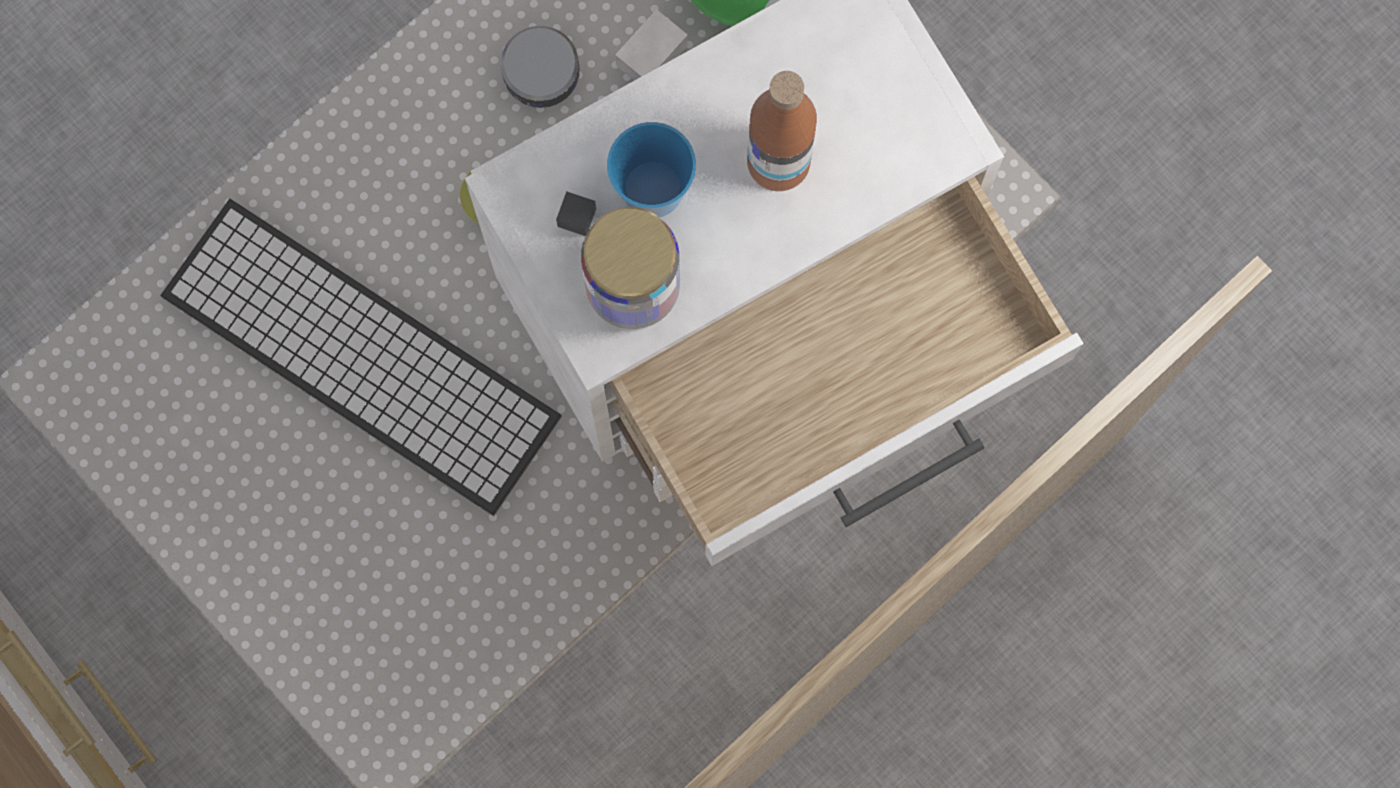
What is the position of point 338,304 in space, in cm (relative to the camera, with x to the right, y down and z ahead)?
(-38.8, -9.6, 293.2)

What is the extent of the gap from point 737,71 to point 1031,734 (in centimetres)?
122.2

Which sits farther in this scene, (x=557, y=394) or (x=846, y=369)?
(x=557, y=394)

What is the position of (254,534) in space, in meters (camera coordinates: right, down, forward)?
(-0.474, 0.149, 2.903)

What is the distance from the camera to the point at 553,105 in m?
2.987

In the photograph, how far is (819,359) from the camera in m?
2.623

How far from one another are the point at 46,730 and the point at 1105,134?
1566 millimetres

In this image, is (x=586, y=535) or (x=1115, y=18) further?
(x=1115, y=18)

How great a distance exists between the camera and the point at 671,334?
8.305 feet

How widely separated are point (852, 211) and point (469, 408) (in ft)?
1.843

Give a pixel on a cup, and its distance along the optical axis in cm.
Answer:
(651, 167), 255.7 cm

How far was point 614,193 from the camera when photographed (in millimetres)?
2557

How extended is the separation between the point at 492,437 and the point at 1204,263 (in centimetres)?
113.8

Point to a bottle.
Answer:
(781, 134)

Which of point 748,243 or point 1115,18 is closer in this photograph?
point 748,243

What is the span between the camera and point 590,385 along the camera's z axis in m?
2.522

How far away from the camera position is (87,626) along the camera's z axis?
11.475 ft

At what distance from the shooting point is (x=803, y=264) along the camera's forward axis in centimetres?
254.4

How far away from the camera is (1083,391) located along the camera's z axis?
355.7cm
